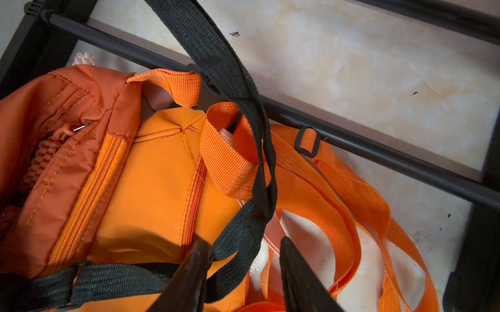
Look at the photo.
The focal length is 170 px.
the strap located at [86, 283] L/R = left
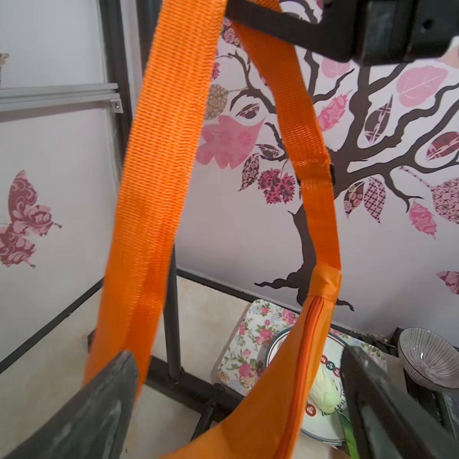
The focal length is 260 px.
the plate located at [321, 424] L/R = right
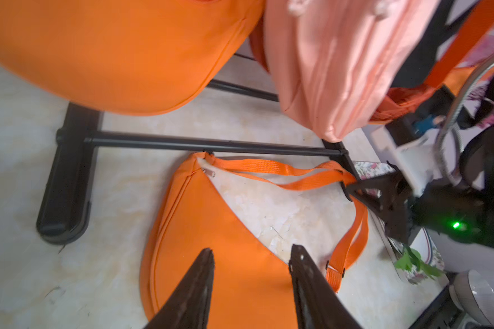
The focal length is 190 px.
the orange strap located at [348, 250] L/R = right
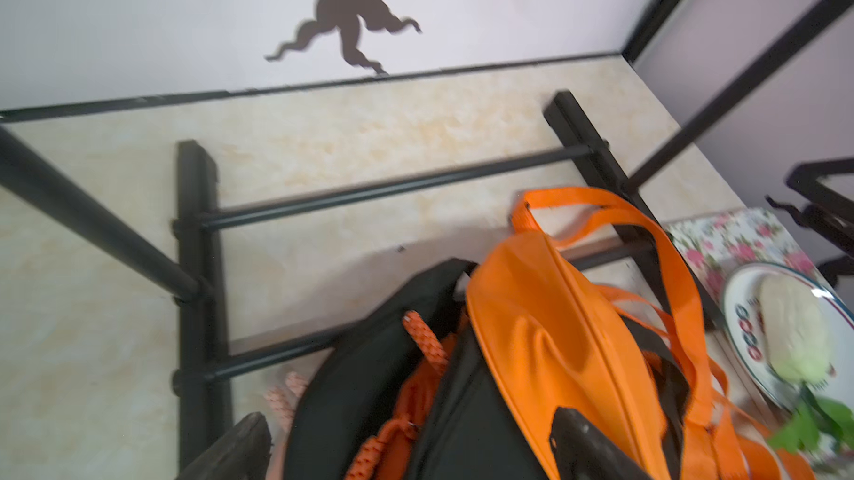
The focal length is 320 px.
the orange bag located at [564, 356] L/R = right
